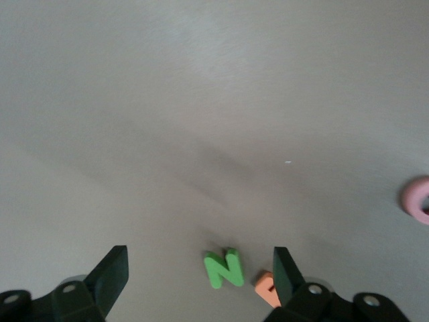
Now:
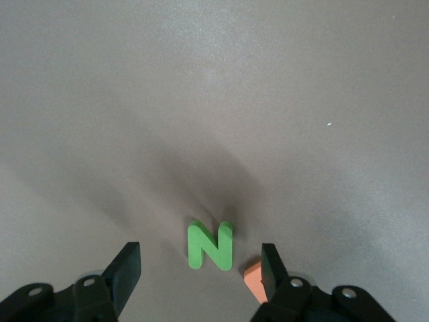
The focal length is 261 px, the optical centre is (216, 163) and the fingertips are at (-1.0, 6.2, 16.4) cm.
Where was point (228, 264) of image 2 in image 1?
[240, 280]
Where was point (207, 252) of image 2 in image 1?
[222, 275]
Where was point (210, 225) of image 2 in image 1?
[220, 253]
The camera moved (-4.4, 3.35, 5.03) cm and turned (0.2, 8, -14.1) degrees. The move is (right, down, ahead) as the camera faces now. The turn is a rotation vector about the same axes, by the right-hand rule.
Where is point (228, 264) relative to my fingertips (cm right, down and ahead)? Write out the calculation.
In image 1: (240, 280)
Lens distortion: small
With the camera's turn undone = (240, 280) rotated by (-0.2, -8, 14.1) degrees = (174, 279)
Disparity in x = 174 - 228 = -54 px
Pixels from centre = 174 - 216 = -42 px
Depth = (focal length * move right - pixels from centre * move ahead) / disparity = (261 * (-4.4) - (-42) * 5.03) / (-54) = (-1148.4 - (-211.26)) / (-54) = -937.14 / (-54) = 17.4 cm
Right of the camera = (x - centre x) * depth / focal length = (228 - 216) * 17.4 / 261 = 0.8 cm
Down from the camera = (y - centre y) * depth / focal length = (264 - 163) * 17.4 / 261 = 6.7 cm
Offset = (right, down, depth) - fingertips = (0.8, 6.7, 17.4) - (-1.0, 6.2, 16.4) = (1.8, 0.5, 1.0) cm
Between the fingers? maybe
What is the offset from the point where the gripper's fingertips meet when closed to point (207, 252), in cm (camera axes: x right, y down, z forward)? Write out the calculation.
In image 1: (222, 275)
Lens distortion: small
With the camera's turn undone = (222, 275) rotated by (-0.2, -8, 14.1) degrees = (158, 271)
Disparity in x = 158 - 207 = -49 px
Pixels from centre = 158 - 216 = -58 px
Depth = (focal length * move right - pixels from centre * move ahead) / disparity = (261 * (-4.4) - (-58) * 5.03) / (-49) = (-1148.4 - (-291.74)) / (-49) = -856.66 / (-49) = 17.5 cm
Right of the camera = (x - centre x) * depth / focal length = (207 - 216) * 17.5 / 261 = -0.6 cm
Down from the camera = (y - centre y) * depth / focal length = (252 - 163) * 17.5 / 261 = 6.0 cm
Offset = (right, down, depth) - fingertips = (-0.6, 6.0, 17.5) - (-1.0, 6.2, 16.4) = (0.4, -0.2, 1.1) cm
Between the fingers? maybe
